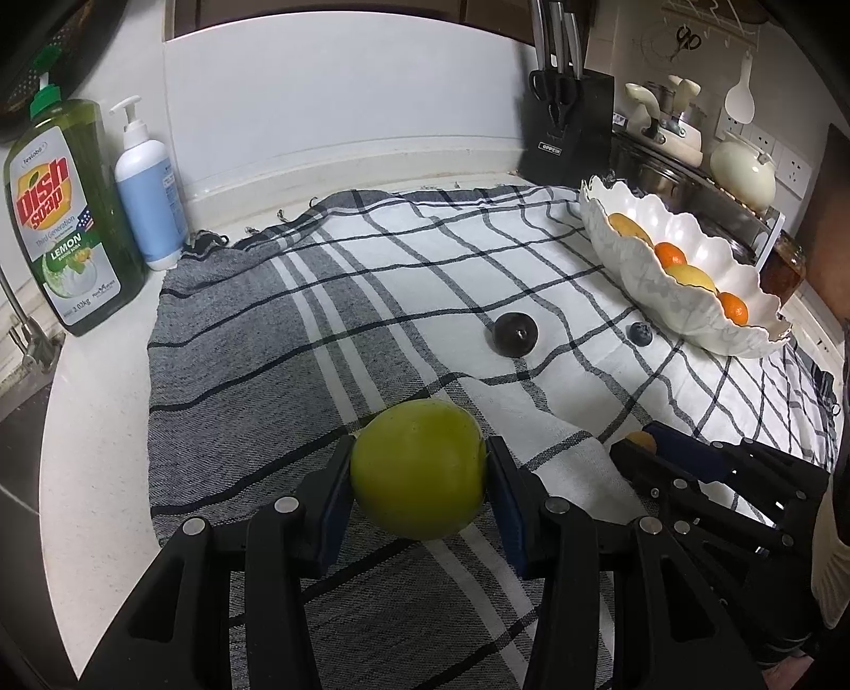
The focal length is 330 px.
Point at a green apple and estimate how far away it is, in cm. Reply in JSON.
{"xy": [417, 460], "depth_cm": 8.7}
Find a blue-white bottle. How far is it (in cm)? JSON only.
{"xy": [160, 240], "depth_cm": 22.8}
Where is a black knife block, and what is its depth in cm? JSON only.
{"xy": [559, 156], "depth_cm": 39.9}
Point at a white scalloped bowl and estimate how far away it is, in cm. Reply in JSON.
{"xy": [691, 312], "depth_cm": 18.2}
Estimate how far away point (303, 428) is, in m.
0.16
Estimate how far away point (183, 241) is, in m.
0.25
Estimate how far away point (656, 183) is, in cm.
42.9
